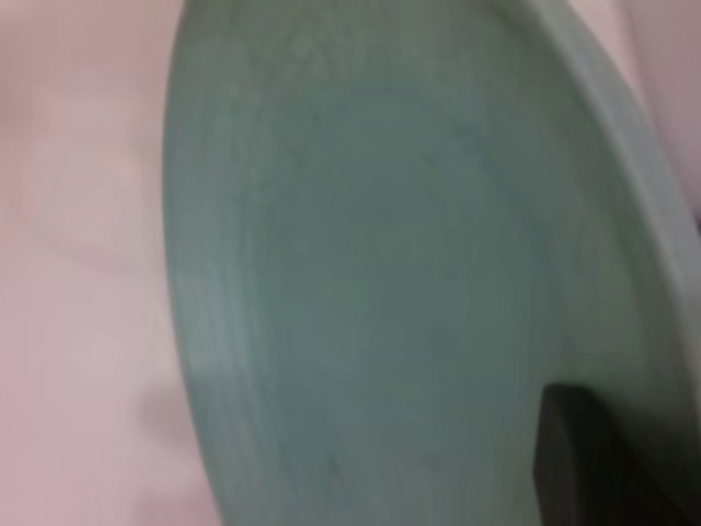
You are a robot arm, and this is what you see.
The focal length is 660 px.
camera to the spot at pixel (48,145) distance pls Depth: 36.0 centimetres.
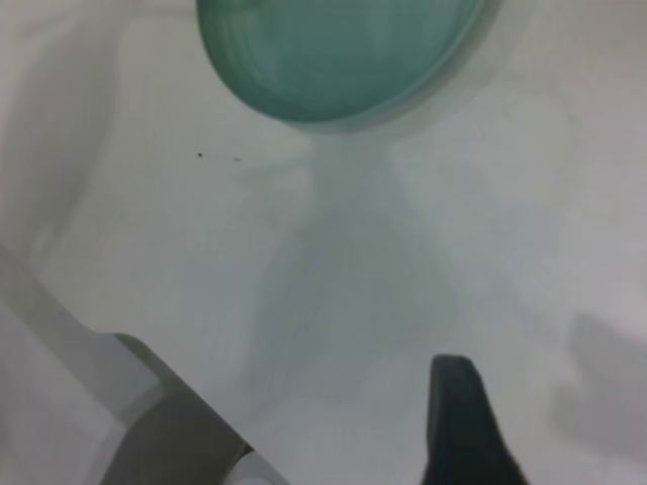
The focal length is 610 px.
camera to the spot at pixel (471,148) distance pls Depth: 33.1 centimetres.
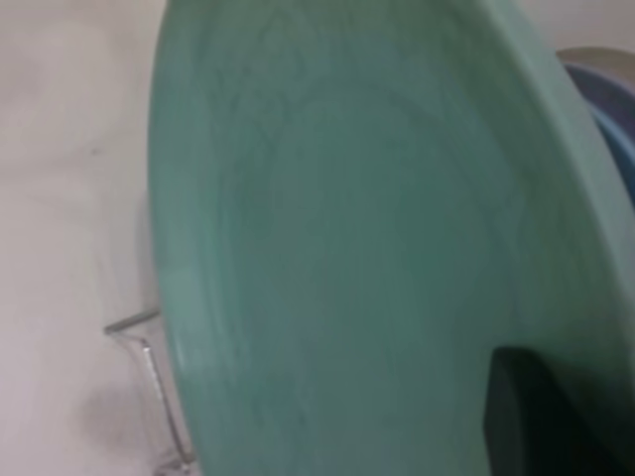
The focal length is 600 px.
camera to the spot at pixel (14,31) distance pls Depth: 36.4 centimetres.
